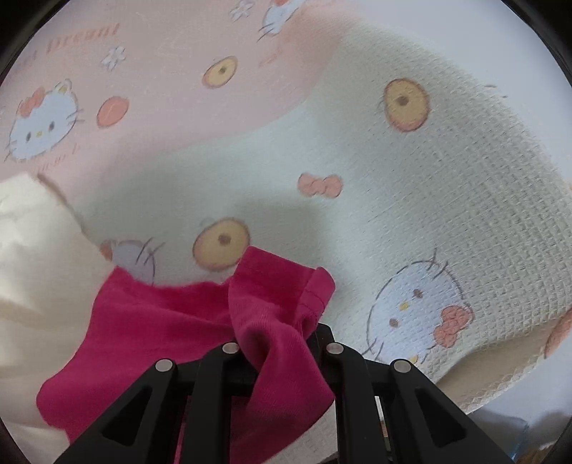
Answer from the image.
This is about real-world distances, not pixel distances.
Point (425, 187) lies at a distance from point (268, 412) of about 207 millimetres.
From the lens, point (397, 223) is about 192 millimetres away.
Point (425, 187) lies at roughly 169 millimetres from the camera.
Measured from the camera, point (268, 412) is 62 millimetres away.
